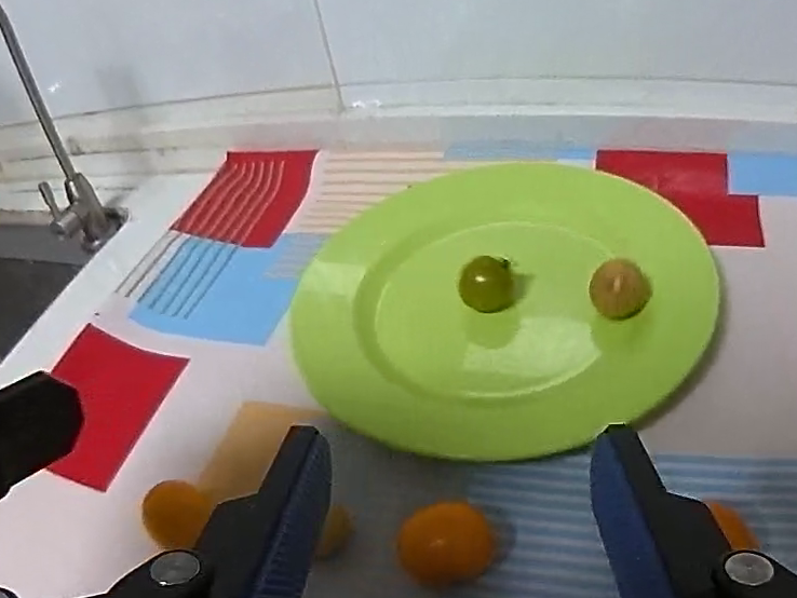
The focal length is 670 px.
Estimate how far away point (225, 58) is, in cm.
48.0
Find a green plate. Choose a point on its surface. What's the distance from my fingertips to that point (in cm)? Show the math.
Where the fingertips would meet: pixel (465, 444), depth ≈ 12.9 cm
Green plate: pixel (393, 355), depth ≈ 32.5 cm
Ahead = object depth − fingertip depth = 32.5 − 12.9 = 19.6 cm
Right of the fingertips ≈ -3.4 cm
Down from the fingertips ≈ 1.0 cm
Total distance = √(ahead² + right² + down²) = √(19.6² + (-3.4)² + 1.0²) = 19.9 cm
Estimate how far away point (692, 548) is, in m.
0.080
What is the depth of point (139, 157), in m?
0.551
